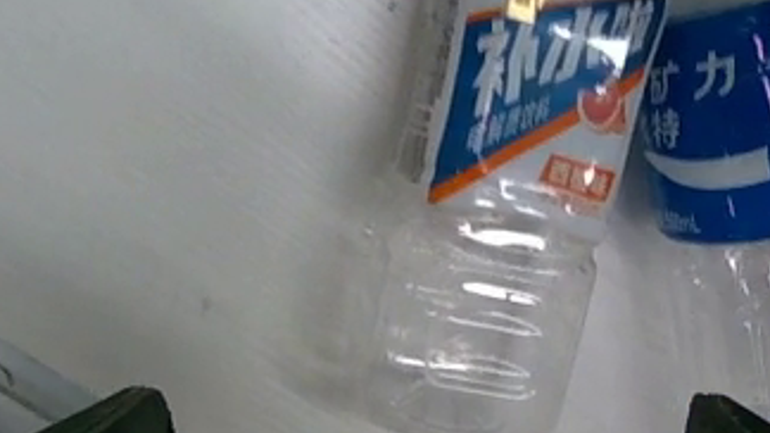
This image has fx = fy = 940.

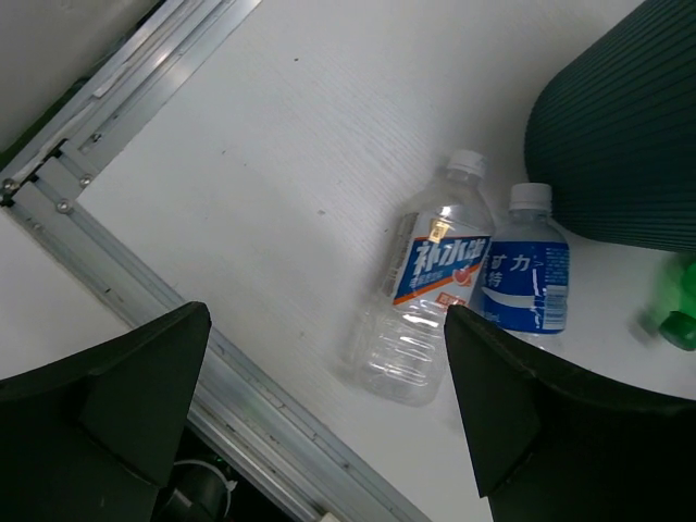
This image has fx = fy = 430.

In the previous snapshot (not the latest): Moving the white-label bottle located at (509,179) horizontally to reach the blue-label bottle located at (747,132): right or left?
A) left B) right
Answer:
B) right
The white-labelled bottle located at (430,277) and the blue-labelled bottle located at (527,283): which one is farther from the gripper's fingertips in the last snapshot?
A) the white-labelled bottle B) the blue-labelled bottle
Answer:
B) the blue-labelled bottle
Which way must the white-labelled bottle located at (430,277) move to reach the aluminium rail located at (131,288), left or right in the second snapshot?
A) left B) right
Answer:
A) left
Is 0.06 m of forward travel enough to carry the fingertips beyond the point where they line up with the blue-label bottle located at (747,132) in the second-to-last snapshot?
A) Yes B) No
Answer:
B) No
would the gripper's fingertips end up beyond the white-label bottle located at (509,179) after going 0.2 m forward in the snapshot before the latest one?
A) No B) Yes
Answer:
B) Yes
